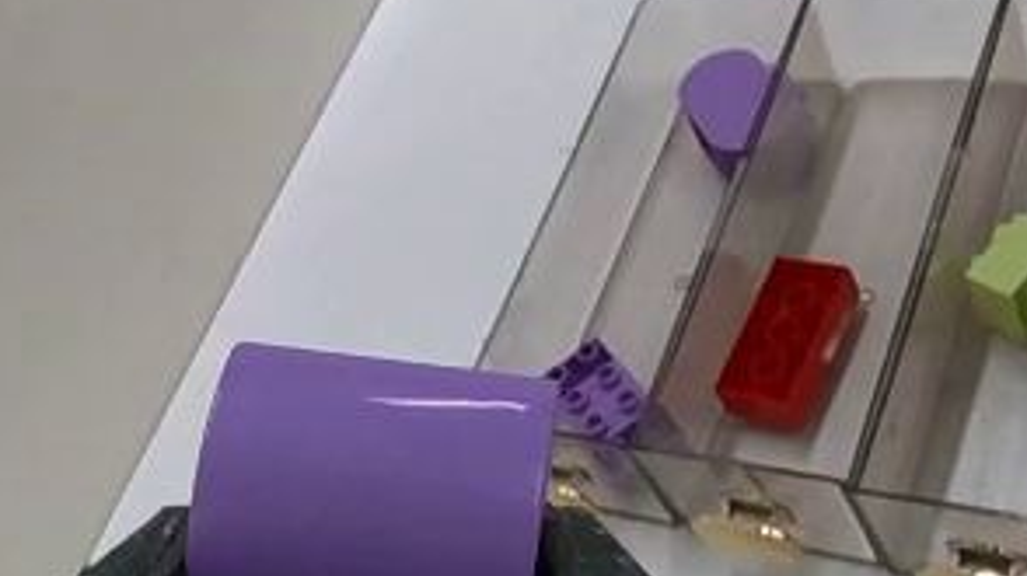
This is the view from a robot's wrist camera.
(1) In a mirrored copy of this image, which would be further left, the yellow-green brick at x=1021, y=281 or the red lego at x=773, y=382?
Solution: the yellow-green brick
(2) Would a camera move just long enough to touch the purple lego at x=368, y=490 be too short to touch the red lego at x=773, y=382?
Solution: yes
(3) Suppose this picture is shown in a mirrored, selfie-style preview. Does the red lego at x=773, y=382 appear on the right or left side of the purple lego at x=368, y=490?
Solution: left
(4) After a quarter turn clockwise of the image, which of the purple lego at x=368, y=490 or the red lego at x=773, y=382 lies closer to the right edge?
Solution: the red lego
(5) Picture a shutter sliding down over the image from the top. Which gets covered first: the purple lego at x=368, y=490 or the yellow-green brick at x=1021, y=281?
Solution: the yellow-green brick
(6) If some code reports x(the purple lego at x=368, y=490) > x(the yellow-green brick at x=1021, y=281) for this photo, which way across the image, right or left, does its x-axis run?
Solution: left
